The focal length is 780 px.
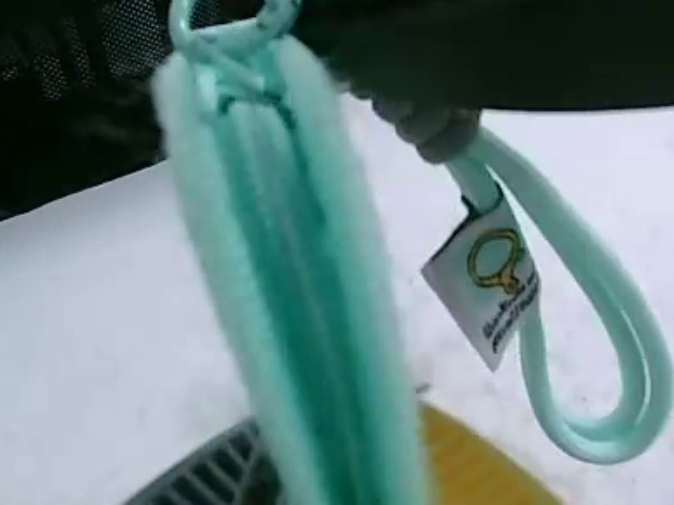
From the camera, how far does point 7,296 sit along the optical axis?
0.431 meters

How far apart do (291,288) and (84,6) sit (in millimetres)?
510

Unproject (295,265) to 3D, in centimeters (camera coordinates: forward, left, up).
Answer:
(11.8, 0.6, -0.2)

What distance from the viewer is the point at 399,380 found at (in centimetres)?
10.5

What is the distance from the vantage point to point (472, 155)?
152 mm

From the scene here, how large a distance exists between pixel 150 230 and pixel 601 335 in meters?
0.259

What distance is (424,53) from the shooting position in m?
0.107

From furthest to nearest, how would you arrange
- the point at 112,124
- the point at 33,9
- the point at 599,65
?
the point at 112,124 > the point at 33,9 > the point at 599,65

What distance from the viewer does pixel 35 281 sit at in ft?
1.441

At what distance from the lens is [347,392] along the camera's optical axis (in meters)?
0.106

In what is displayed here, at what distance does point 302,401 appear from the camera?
109mm

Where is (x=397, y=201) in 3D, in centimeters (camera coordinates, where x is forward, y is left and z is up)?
(46.0, -3.6, 3.0)

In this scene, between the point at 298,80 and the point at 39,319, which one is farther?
the point at 39,319

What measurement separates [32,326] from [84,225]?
0.290 feet

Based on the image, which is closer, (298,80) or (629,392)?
(298,80)

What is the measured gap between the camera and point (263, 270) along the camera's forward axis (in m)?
0.118

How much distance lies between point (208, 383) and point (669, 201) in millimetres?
266

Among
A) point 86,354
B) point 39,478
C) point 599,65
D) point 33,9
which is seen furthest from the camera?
point 33,9

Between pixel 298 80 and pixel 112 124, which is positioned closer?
pixel 298 80

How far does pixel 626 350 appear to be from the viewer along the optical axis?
174 mm

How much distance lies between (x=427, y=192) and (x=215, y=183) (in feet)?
1.164

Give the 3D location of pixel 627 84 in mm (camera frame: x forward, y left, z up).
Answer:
(92, -34, 20)
